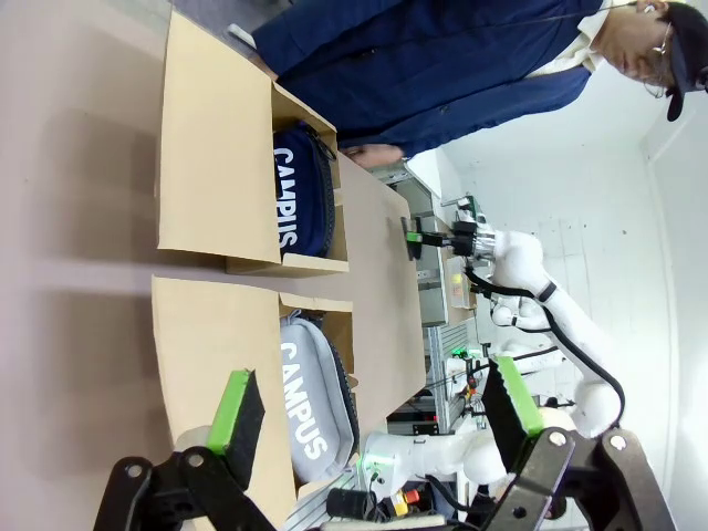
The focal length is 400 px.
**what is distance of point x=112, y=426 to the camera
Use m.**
0.308 m

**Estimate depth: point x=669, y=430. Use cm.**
255.2 cm

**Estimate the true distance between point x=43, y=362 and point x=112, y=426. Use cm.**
9.2 cm

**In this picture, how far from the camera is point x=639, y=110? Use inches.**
102.0 in

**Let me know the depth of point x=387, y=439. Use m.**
1.080 m

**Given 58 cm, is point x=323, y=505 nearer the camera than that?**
no

